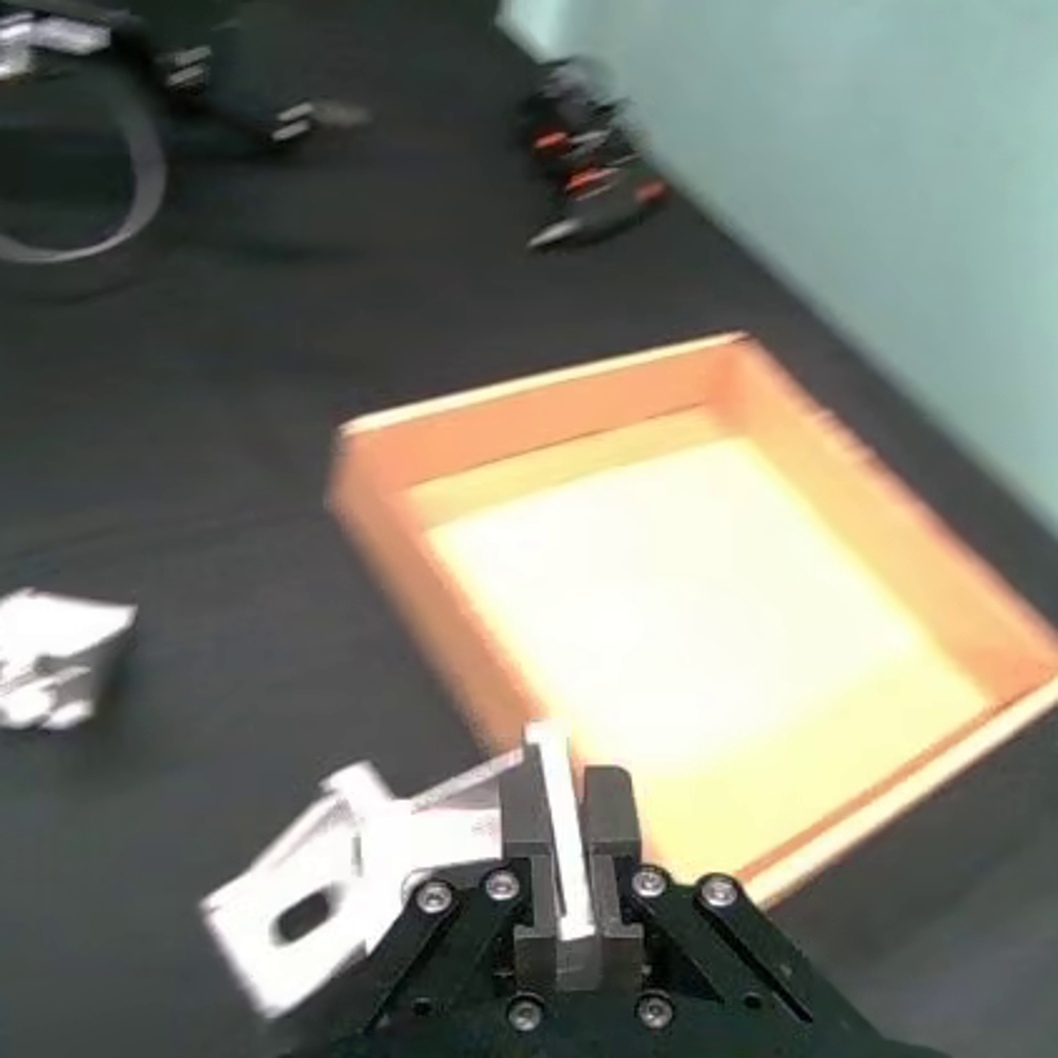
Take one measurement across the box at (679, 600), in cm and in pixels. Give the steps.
Physical span ≈ 20.2 cm
Edge pixels: (467, 394), (897, 811)
Apparent span = sqrt((897 - 467)^2 + (811 - 394)^2) = 599 px
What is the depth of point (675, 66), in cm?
99.8
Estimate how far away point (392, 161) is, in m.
0.566
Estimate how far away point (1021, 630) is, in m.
0.371
